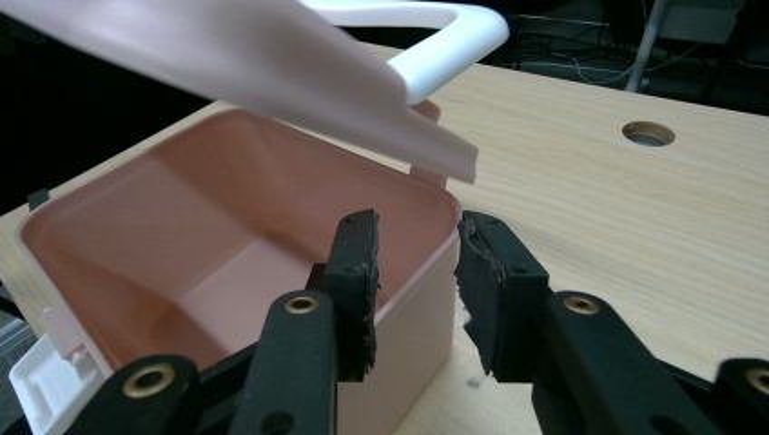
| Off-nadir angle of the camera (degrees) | 46° |
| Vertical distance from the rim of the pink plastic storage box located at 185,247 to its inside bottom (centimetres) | 12 cm |
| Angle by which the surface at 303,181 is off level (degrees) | 89° |
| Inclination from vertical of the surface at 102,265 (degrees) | 1° |
